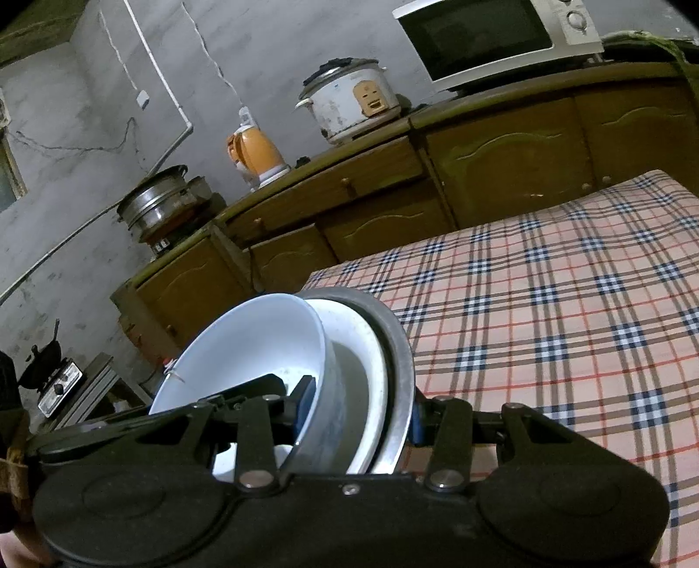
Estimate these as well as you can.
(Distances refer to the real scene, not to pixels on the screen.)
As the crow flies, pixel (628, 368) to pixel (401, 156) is 64 centimeters.
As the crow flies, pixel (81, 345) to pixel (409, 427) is 222 centimeters.
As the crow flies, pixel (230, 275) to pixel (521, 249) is 102 centimeters.
